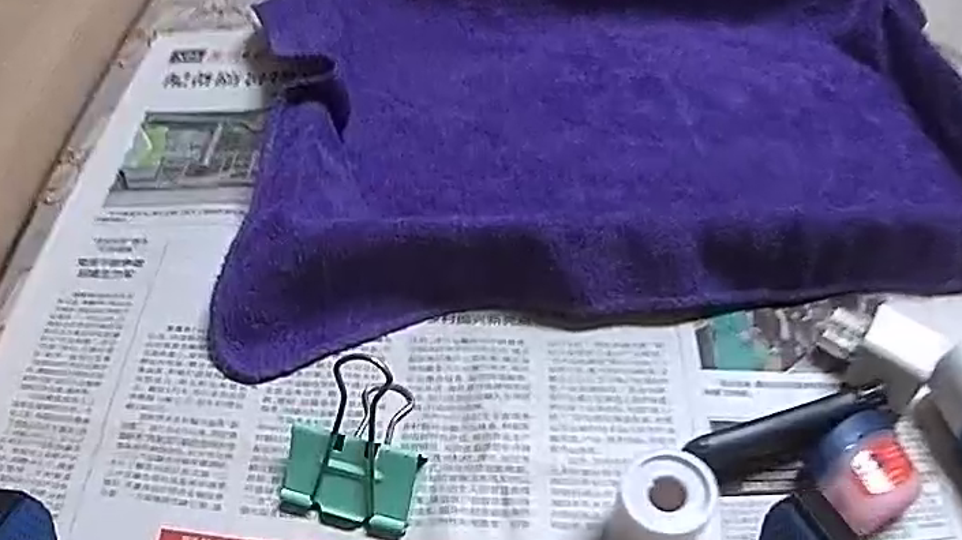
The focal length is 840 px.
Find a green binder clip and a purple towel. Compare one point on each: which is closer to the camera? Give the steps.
Green binder clip: pixel (358, 483), depth ≈ 25.9 cm
Purple towel: pixel (609, 139), depth ≈ 36.2 cm
Compare the depths: 25.9 < 36.2
Answer: green binder clip
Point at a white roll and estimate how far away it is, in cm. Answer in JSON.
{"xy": [669, 495], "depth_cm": 22.8}
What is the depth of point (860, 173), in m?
0.337
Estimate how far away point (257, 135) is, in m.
0.388
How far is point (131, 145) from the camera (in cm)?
39.3
